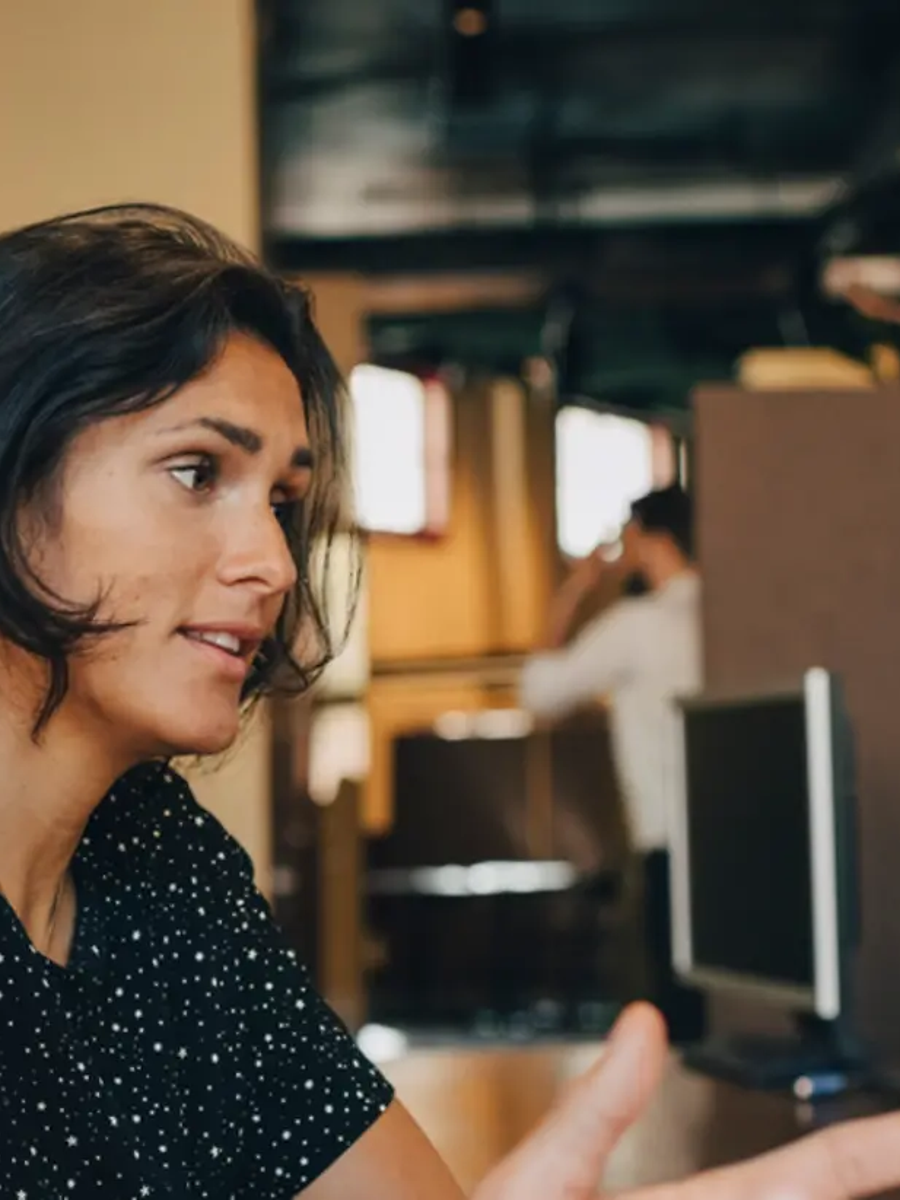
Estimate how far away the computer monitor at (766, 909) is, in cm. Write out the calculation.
Endpoints: (803, 672), (814, 1100)
Real size ≈ 39.1 cm
Apparent size = √((814 - 803)² + (1100 - 672)²) = 428 px
Focal length ≈ 2380 px
Depth = focal length × real size / apparent size = 2380 × 39.1 / 428 = 217.4 cm
